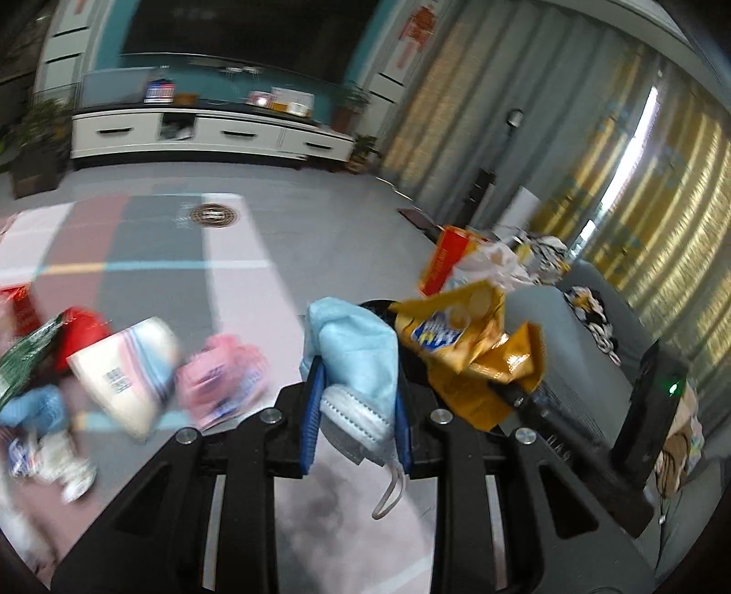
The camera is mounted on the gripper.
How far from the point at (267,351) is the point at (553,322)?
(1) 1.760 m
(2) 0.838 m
(2)
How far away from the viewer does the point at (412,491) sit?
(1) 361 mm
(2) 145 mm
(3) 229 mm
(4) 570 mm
(3)
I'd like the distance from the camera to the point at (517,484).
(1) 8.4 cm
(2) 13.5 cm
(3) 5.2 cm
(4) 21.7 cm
(3)
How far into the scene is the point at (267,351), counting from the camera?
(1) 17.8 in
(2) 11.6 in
(2)
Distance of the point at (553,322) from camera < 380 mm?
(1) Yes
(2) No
(2)
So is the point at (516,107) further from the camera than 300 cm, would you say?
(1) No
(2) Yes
(1)
